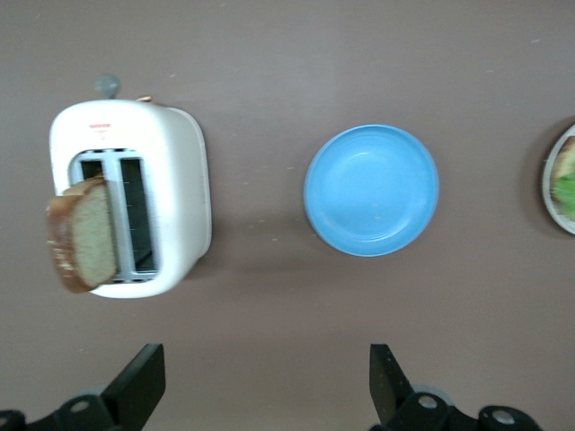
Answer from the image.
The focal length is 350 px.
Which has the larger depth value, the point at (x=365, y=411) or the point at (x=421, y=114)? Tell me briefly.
Probably the point at (x=365, y=411).

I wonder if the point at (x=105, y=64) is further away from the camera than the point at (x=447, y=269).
no

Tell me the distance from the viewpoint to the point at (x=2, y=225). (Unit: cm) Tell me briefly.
About 54.0 centimeters from the camera.

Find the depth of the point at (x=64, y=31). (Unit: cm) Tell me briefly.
48.5 centimeters from the camera.

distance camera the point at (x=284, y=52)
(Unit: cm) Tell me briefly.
Depth: 49.8 centimeters.

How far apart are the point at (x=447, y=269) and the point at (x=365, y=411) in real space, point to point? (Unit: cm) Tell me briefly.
Around 29.8 centimeters.

